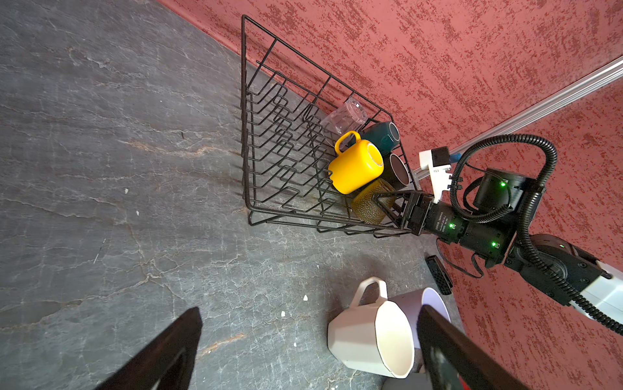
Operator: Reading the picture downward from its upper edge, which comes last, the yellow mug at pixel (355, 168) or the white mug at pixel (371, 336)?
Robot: The white mug
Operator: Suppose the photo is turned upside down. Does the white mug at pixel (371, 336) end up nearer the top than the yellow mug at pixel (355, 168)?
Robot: Yes
